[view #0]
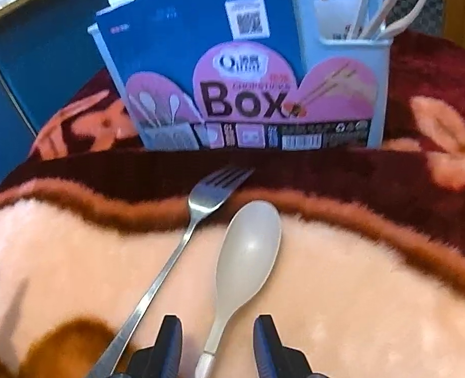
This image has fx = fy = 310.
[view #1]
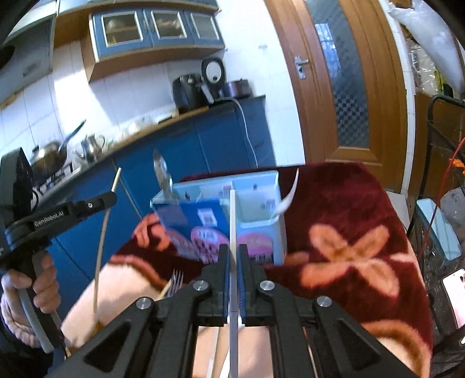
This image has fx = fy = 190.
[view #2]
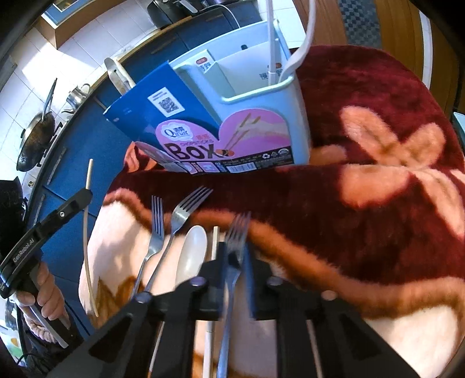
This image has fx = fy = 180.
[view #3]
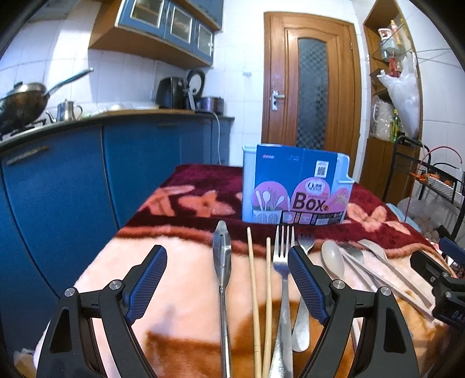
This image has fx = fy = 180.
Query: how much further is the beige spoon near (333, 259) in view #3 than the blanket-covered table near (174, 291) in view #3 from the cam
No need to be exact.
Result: 0.03 m
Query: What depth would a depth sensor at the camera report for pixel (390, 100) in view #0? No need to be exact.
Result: 0.24 m
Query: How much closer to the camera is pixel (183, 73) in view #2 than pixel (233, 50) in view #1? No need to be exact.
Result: 1.21 m
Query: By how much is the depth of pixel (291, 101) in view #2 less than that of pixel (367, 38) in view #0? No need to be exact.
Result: 0.06 m
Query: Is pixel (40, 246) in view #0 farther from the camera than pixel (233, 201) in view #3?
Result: no
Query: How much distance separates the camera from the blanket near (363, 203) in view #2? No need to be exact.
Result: 0.10 m
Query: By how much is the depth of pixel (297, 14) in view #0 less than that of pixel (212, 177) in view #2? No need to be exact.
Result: 0.04 m
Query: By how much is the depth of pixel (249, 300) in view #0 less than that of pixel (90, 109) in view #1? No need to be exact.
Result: 0.74 m
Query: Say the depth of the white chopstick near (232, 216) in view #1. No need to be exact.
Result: 0.14 m
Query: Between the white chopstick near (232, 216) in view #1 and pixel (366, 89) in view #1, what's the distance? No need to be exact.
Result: 1.37 m
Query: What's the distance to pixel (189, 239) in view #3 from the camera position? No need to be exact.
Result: 0.22 m
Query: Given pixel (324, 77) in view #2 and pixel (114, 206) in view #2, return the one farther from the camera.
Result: pixel (114, 206) in view #2
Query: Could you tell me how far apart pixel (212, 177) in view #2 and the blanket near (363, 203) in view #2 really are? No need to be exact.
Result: 0.14 m
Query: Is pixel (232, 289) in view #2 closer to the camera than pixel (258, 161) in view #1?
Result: yes
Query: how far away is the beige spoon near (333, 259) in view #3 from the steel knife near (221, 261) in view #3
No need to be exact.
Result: 0.13 m
